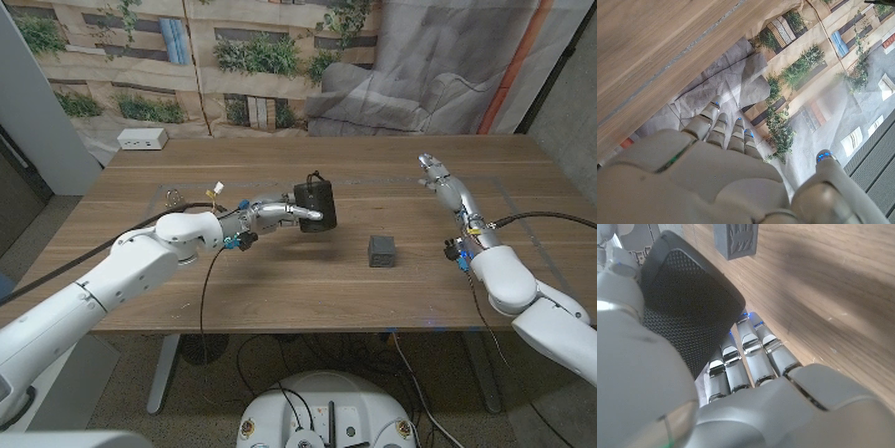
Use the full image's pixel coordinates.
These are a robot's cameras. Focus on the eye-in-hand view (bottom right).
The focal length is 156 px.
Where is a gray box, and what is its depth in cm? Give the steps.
Position in the image: (735, 237)
Edges: (714, 241), (757, 241)
Span in pixels = 757 − 714 = 43 px
Physical span ≈ 7.0 cm
Distance = focal length × physical span ÷ span in pixels = 156 × 7.0 ÷ 43 = 25.4 cm
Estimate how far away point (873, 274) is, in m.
0.13
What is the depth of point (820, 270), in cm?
16.9
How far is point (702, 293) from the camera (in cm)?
10.1
